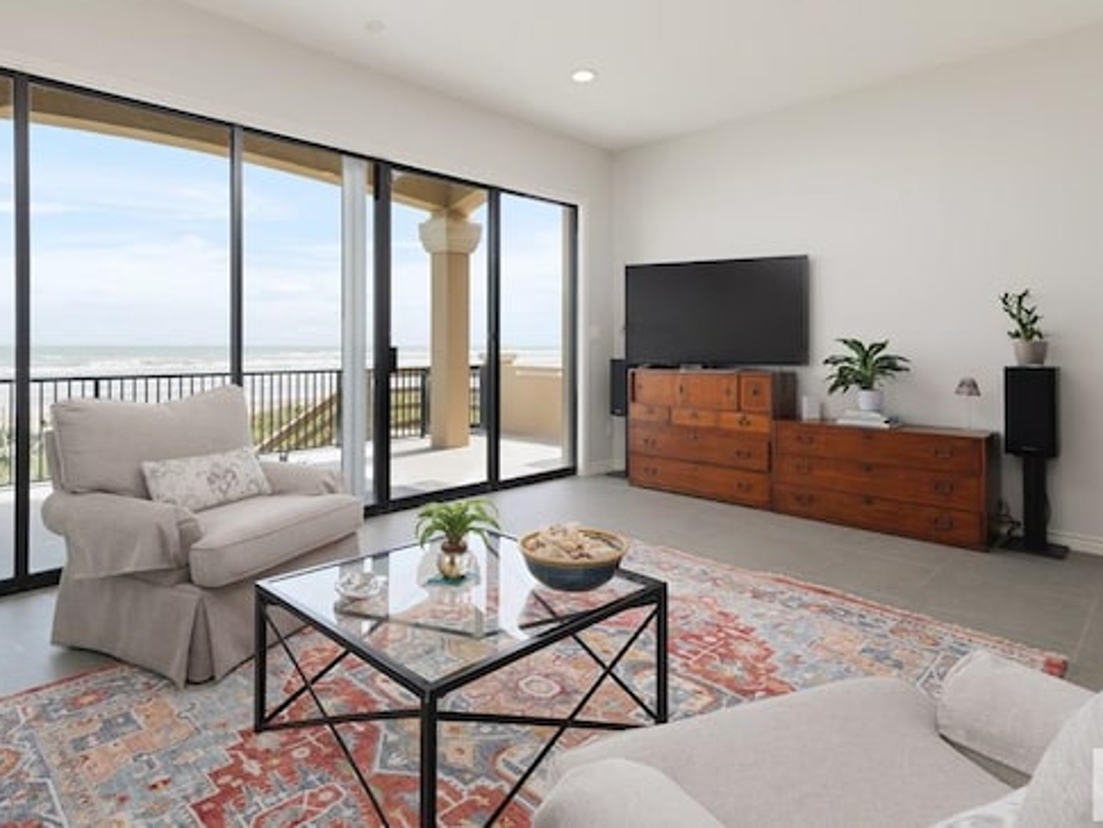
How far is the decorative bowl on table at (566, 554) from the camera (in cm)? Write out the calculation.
Endpoints: (520, 552), (626, 552)
Actual size ≈ 29.3 cm
Size in pixels = 626 − 520 = 106 px
Focal length ≈ 670 px
Distance = focal length × actual size ÷ size in pixels = 670 × 29.3 ÷ 106 = 185.2 cm
